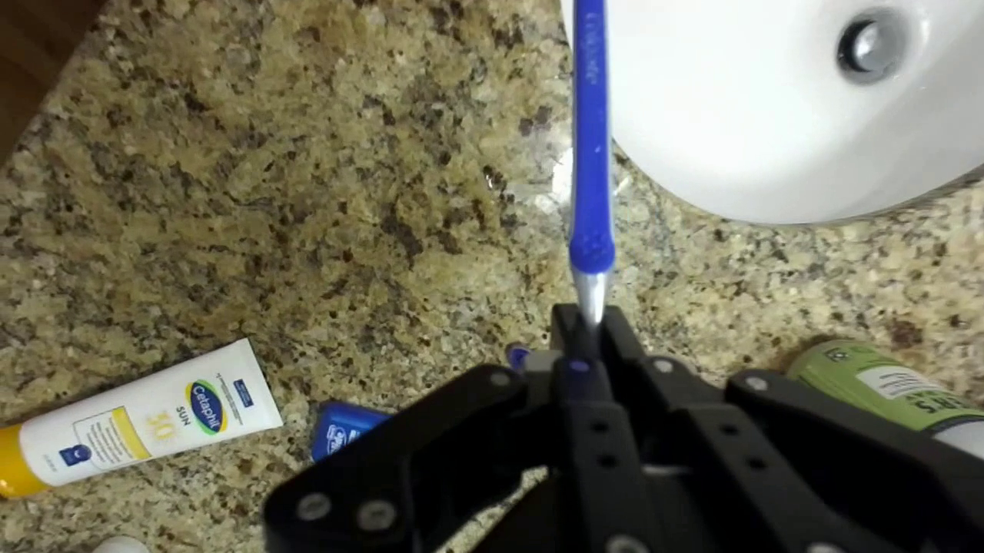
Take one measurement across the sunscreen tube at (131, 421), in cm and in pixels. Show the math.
Real span ≈ 4.8 cm
Opposite edges: (121, 385), (142, 461)
Apparent span = √((142 − 121)² + (461 − 385)²) = 79 px
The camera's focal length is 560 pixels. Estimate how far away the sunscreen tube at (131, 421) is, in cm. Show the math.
Depth = focal length × real span / apparent span = 560 × 4.8 / 79 = 34.0 cm
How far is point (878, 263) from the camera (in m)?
0.348
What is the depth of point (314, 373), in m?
0.348
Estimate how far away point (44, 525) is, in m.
0.370
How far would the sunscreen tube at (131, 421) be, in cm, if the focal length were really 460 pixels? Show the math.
Depth = focal length × real span / apparent span = 460 × 4.8 / 79 = 27.9 cm
